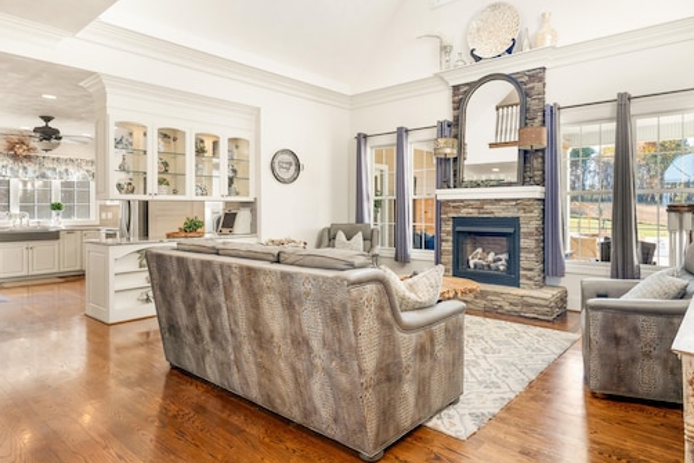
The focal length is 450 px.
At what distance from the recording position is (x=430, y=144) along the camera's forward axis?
652 centimetres

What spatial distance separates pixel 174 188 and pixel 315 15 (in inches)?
115

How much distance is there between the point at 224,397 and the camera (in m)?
3.00

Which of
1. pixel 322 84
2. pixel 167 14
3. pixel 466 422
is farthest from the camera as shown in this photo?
pixel 322 84

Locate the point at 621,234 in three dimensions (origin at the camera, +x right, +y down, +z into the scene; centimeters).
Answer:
(287, 3, 450)

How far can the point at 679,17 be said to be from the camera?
419 centimetres

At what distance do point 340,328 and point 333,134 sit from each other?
551 centimetres

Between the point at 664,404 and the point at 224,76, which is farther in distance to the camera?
the point at 224,76

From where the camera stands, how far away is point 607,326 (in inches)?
108

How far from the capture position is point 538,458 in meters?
2.17

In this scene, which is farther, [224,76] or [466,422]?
[224,76]

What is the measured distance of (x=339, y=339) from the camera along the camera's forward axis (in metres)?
2.10

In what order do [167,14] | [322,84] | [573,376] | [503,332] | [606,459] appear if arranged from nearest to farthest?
[606,459] → [573,376] → [503,332] → [167,14] → [322,84]

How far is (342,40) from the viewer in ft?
21.2

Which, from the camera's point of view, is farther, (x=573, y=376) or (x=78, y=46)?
(x=78, y=46)

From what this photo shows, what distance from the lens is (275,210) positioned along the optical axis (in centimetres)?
639

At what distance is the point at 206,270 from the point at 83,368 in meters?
1.56

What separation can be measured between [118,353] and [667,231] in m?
5.43

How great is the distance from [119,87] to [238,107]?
4.77 feet

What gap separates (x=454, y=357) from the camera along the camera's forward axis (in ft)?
8.62

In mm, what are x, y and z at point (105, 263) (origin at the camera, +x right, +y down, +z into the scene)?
(-2512, 324, 4937)

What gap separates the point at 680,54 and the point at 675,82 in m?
0.28

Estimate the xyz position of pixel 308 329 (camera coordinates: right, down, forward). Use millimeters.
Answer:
(-179, 474, 2230)
